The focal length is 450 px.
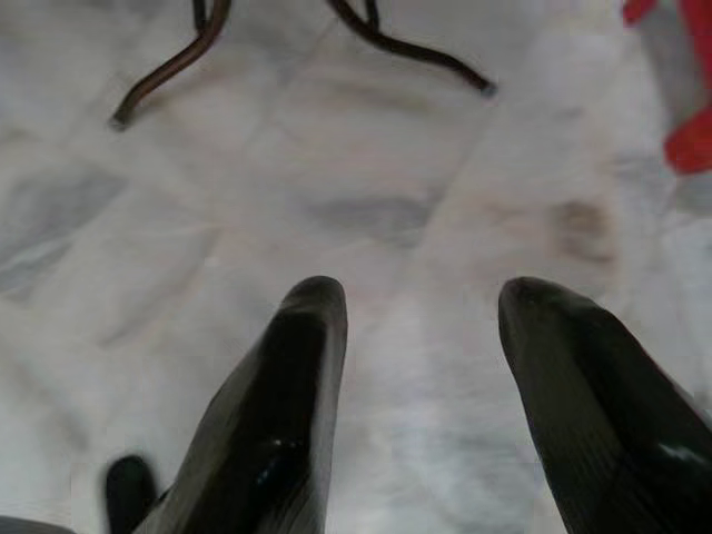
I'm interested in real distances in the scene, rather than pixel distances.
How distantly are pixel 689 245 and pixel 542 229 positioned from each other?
24.0cm

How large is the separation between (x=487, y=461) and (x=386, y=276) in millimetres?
296

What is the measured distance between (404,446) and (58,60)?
2.987 feet

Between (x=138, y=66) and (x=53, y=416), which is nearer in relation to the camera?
(x=53, y=416)

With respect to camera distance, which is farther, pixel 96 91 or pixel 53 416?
pixel 96 91

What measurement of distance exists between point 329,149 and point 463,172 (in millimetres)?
234

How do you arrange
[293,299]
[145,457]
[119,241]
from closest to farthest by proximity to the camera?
[293,299]
[145,457]
[119,241]

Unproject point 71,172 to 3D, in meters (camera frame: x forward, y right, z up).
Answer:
(0.777, -0.497, 0.159)

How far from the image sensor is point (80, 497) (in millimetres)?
601

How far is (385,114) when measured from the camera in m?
0.799

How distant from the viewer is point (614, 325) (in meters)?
0.072

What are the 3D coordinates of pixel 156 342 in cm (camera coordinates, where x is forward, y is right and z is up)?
(65.9, -29.5, -11.5)

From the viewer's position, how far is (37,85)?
0.819 metres

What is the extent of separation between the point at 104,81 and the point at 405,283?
2.174 feet

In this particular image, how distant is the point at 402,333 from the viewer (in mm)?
661

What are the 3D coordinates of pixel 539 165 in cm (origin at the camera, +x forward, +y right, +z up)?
(76.7, 31.3, 17.0)

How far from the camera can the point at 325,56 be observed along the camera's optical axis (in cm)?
82.4

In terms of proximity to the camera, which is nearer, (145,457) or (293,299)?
(293,299)

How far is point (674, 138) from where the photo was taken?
2.478ft

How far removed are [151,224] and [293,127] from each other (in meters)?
0.292

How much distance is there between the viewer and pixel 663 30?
2.680ft

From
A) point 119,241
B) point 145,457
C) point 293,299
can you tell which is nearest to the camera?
point 293,299

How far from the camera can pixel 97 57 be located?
2.720 feet
